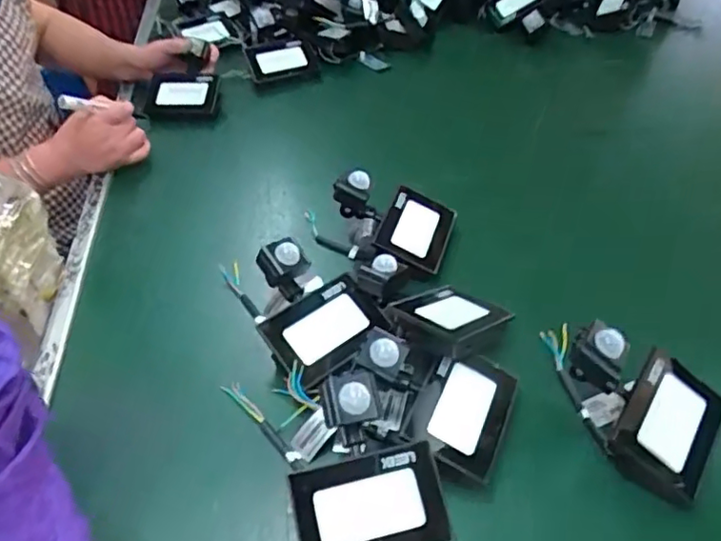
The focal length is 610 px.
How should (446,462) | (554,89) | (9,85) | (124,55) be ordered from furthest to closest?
(554,89), (124,55), (9,85), (446,462)

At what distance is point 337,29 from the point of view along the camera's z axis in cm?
101.6

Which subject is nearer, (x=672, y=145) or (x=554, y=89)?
(x=554, y=89)

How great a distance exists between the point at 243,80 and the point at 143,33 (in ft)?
1.26

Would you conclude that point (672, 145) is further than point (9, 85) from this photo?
Yes

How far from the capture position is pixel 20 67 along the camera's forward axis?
0.82 m

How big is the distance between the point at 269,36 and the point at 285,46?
29mm

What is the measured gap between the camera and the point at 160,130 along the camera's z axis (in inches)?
35.08

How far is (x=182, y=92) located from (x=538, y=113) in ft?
2.02

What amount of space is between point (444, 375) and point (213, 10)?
2.932 ft

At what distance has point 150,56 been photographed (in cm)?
93.6

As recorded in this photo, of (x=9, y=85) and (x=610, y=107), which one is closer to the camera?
(x=9, y=85)

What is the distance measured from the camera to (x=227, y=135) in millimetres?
904

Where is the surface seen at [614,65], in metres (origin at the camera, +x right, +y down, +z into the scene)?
(0.426, -0.344, 1.020)

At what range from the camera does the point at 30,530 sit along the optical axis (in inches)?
11.78

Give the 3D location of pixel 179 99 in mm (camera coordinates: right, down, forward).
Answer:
(-270, -255, 907)

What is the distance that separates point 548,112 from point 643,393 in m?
0.72

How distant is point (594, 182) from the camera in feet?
3.85

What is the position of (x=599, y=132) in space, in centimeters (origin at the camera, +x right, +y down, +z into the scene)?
(43.7, -25.1, 111.2)

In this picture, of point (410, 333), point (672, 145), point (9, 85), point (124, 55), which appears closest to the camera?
point (410, 333)

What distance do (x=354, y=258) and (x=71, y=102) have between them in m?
0.41

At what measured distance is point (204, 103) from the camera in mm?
917

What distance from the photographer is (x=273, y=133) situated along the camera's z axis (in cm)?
92.4
